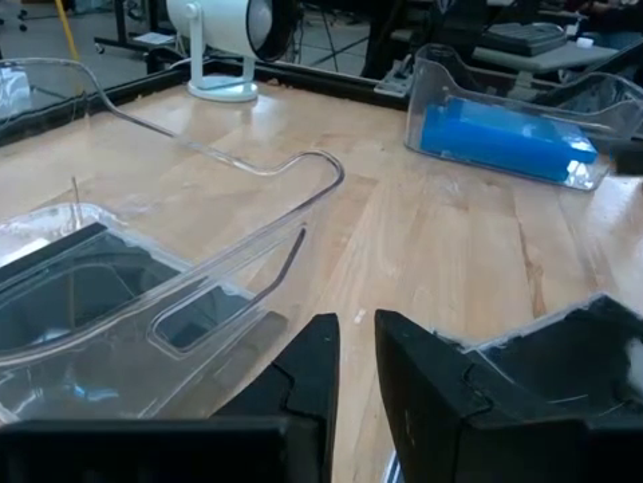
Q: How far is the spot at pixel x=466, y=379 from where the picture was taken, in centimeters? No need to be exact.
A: Roughly 7 centimeters
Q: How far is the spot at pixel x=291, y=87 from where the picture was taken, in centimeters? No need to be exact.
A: Roughly 76 centimeters
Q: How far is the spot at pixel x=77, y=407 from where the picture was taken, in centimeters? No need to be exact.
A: Roughly 20 centimeters
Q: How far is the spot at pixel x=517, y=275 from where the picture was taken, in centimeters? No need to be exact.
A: Roughly 35 centimeters
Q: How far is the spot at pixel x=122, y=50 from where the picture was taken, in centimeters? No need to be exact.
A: Roughly 386 centimeters
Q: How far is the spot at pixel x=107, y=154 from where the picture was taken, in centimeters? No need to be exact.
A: Roughly 44 centimeters
